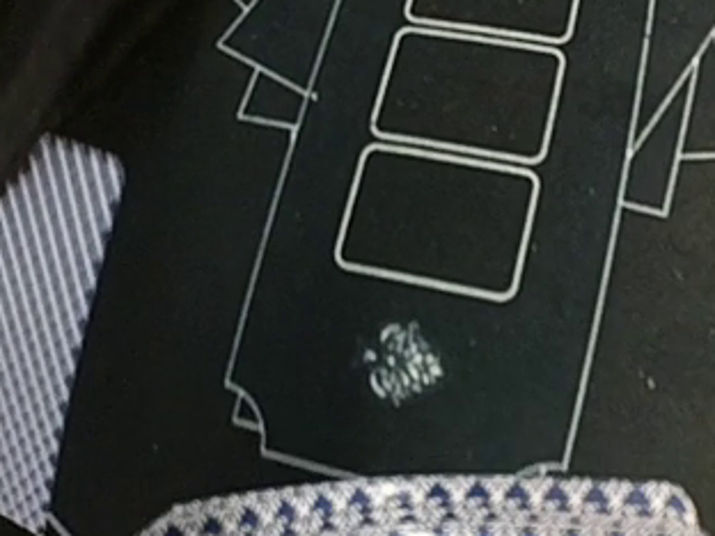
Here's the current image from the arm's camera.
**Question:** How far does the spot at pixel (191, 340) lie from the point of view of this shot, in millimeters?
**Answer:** 198 mm from the camera.

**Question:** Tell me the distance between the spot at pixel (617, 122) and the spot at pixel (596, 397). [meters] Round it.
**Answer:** Approximately 0.07 m.

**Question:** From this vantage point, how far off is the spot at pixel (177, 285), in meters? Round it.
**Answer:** The spot at pixel (177, 285) sits about 0.20 m away.

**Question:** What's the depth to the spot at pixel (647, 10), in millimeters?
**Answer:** 190 mm or so.

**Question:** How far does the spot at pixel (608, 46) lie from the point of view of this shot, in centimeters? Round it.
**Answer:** Looks like 19 cm.

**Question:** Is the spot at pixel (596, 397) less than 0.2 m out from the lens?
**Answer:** yes

